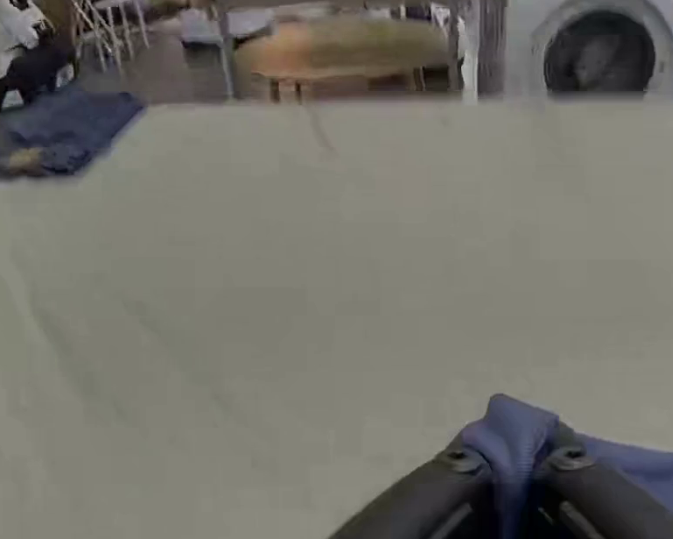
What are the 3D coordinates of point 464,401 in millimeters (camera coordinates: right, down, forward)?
(92, 102, 364)

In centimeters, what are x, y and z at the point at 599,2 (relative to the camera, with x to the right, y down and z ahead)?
(65.4, -70.8, 104.6)

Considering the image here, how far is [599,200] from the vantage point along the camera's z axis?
0.536 m

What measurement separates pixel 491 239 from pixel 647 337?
0.195 metres

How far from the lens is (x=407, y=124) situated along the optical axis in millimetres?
755

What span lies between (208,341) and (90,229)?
11.14 inches

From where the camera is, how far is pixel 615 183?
559 millimetres

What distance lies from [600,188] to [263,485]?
0.505 metres

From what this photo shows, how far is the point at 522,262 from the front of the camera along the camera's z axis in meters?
0.471

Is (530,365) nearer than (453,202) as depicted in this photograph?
Yes

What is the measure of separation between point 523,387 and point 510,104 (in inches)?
23.23

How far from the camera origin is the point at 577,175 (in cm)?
58.2

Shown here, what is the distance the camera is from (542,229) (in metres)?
0.508

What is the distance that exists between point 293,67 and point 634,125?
1081 millimetres

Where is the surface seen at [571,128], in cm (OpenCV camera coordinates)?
(36.2, -22.1, 69.5)

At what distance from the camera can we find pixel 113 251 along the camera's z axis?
0.570 metres

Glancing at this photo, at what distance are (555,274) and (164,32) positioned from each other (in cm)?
457.7

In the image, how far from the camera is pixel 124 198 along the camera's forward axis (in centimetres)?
66.0

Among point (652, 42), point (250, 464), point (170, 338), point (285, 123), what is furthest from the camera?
point (652, 42)

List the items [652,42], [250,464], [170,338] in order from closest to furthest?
[250,464] < [170,338] < [652,42]

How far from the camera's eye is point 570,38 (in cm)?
114.7

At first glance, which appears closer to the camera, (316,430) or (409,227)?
(316,430)

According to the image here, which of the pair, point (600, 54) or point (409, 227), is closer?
point (409, 227)
